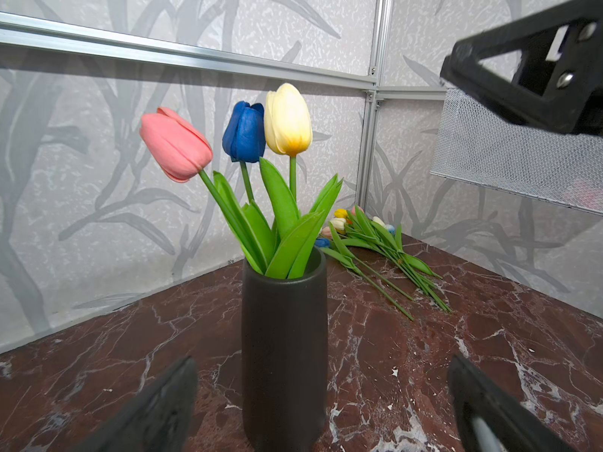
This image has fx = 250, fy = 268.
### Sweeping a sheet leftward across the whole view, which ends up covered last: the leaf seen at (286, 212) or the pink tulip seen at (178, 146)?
the pink tulip

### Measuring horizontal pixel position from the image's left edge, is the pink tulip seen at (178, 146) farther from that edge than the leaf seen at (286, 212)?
no

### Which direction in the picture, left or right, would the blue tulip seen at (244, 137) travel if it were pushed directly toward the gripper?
right

